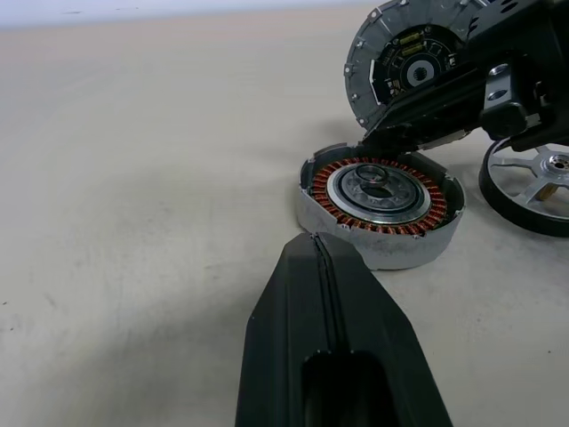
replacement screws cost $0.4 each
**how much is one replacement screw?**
$0.4

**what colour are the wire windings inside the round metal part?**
copper orange

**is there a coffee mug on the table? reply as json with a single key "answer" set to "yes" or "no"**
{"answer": "no"}

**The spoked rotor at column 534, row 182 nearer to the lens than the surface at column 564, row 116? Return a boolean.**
false

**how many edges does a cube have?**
a cube has 12 edges.

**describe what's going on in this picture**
some round motor parts are sitting on a pale, scuffed tabletop, including an open metal ring with wire windings and a wheel-like part with spokes. a dark gripper finger comes up from the bottom, and another dark mechanical arm reaches in from the upper right next to a round metal disc. the left side of the table is mostly empty.

